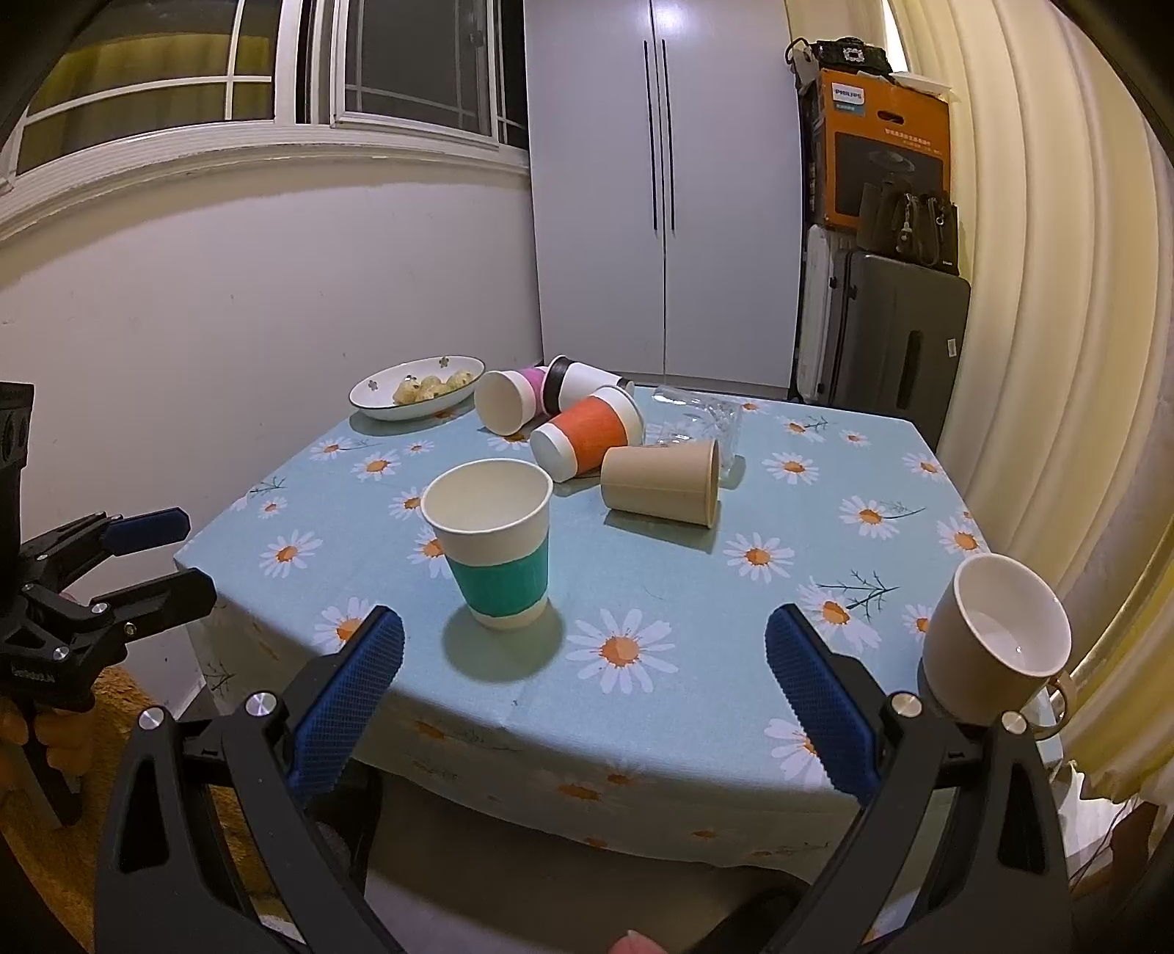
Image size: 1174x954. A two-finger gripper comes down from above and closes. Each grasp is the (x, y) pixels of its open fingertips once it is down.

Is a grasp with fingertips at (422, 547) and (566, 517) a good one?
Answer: Yes

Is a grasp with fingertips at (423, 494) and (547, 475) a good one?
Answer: No

